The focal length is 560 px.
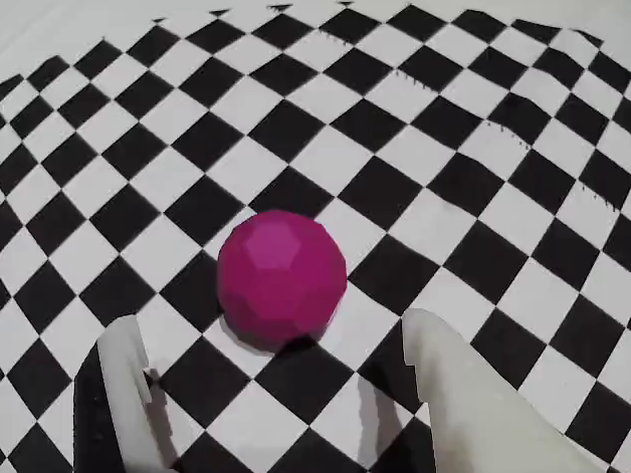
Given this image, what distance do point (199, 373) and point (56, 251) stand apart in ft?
0.22

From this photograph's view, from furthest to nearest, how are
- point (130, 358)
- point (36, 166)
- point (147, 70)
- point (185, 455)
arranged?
point (147, 70) → point (36, 166) → point (185, 455) → point (130, 358)

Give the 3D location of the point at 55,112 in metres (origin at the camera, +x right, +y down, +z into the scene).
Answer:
(-0.111, -0.051, 0.200)

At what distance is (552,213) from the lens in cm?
16.6

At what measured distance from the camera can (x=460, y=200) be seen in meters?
0.17

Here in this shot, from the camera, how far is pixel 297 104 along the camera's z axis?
192 mm

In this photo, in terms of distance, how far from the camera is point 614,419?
133 millimetres

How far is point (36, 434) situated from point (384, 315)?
0.12 metres

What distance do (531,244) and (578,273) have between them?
0.060ft

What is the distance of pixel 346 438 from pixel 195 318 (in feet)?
0.18

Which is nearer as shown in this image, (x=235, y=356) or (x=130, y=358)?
(x=130, y=358)

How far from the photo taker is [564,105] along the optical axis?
0.19m

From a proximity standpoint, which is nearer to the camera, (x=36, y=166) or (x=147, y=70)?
(x=36, y=166)

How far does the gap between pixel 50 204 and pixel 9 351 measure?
5.7 cm

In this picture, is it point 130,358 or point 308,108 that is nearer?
point 130,358

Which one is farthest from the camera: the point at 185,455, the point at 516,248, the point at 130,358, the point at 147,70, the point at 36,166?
the point at 147,70

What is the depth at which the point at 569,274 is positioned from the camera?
156 millimetres

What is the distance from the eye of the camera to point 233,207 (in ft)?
0.57

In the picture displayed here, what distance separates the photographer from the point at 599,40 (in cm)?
21.1

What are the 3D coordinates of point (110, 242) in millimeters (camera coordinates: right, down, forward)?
(-68, 2, 168)

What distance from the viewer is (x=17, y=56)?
0.734 ft

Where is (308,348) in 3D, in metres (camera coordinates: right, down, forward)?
(-0.002, 0.031, 0.150)
